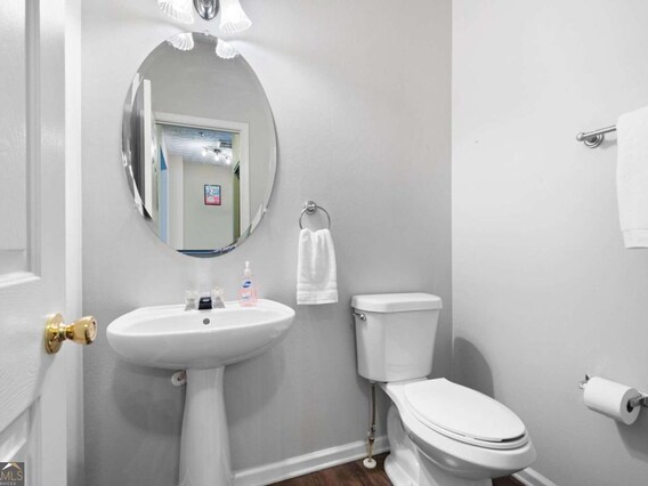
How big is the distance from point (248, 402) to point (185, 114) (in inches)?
50.7

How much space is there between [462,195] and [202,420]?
1674 mm

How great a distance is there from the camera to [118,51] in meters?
1.24

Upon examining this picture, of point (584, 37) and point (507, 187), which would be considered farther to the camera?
point (507, 187)

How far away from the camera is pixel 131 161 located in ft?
4.12

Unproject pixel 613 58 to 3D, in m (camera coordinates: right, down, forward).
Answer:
(1.04, -0.66, 1.16)

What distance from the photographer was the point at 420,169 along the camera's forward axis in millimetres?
1808

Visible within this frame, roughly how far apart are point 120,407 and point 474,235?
5.96 ft

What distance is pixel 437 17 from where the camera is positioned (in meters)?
1.85

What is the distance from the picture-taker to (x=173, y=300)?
1312 millimetres

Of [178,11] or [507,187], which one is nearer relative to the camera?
[178,11]

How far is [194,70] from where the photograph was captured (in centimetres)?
136

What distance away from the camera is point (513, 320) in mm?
1511

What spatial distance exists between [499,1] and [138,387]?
2.41 metres

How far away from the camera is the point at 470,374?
1.73 metres

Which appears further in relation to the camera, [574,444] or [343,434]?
[343,434]

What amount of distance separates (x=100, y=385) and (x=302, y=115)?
1.42 meters

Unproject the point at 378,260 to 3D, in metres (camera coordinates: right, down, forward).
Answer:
(0.29, 0.09, 1.70)

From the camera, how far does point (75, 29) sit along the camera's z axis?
3.78 feet

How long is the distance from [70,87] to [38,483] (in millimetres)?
1188

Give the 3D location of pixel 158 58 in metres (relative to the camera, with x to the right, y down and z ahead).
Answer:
(-0.68, -0.76, 1.30)
